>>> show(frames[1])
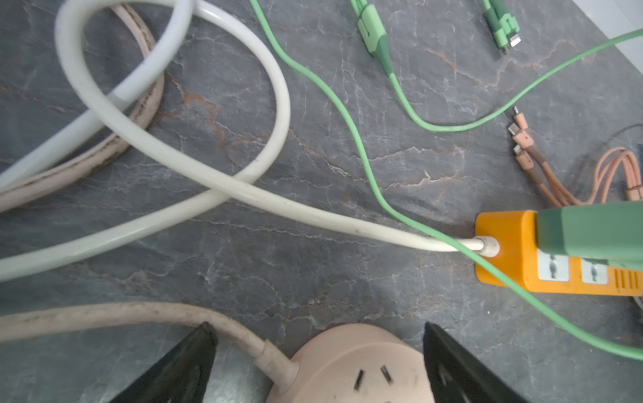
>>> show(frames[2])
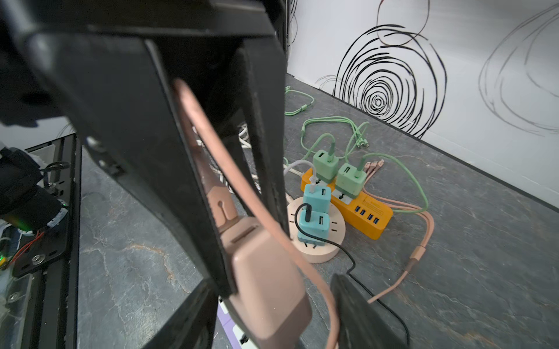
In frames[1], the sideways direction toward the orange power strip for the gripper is right.
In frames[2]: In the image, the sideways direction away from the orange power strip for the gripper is left.
